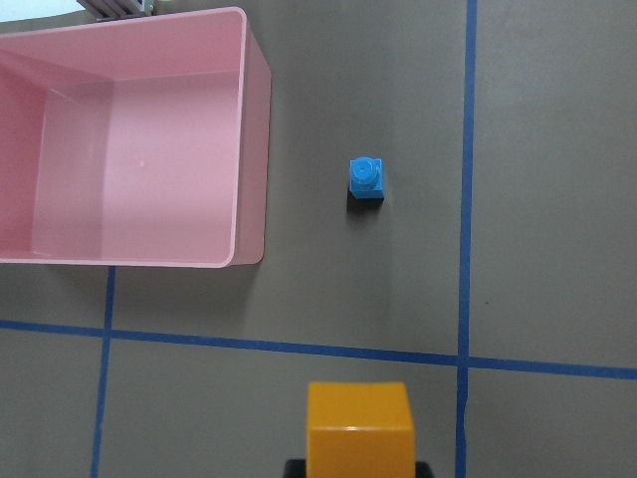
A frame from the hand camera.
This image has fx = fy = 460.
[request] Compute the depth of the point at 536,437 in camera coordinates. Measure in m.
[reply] 0.419
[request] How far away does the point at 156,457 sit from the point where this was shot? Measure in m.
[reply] 0.499
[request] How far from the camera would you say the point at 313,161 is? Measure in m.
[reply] 0.497
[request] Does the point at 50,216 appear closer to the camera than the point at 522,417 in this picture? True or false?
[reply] False
